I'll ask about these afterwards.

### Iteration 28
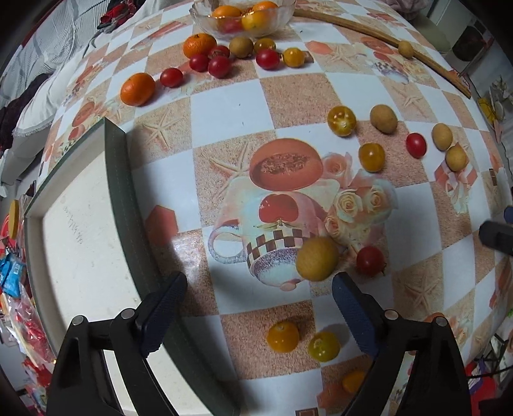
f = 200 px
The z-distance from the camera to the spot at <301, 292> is 125 millimeters.

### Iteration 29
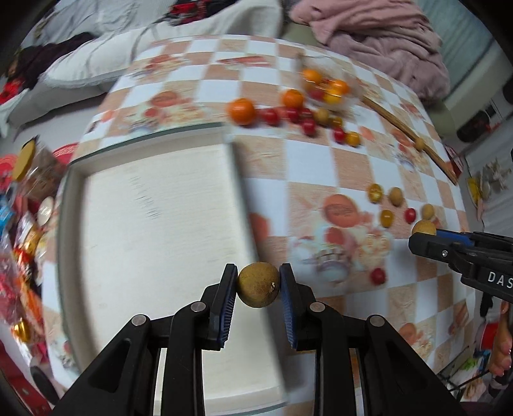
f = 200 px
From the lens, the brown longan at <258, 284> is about 104 millimeters away.

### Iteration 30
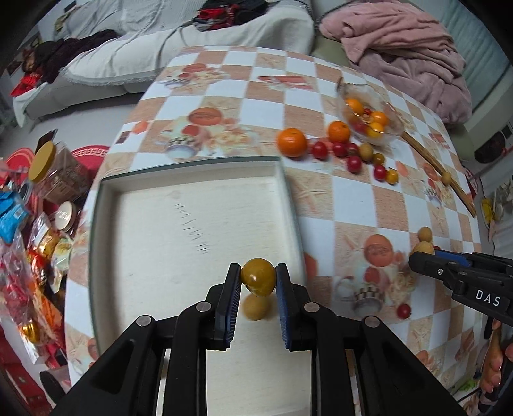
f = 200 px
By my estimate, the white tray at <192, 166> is 192 millimeters from the camera.
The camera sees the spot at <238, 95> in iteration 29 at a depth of 255 millimeters.
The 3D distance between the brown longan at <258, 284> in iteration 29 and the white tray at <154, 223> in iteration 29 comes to 133 millimeters.
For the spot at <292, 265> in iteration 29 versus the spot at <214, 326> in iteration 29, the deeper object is the spot at <292, 265> in iteration 29.
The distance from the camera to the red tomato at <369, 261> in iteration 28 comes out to 110 millimeters.
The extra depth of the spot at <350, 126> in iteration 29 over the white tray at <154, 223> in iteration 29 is 87 millimeters.
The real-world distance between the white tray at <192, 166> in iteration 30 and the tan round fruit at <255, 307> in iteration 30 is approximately 150 millimeters.
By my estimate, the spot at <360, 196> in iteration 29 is 227 millimeters from the camera.
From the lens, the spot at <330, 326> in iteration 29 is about 62 millimeters away.
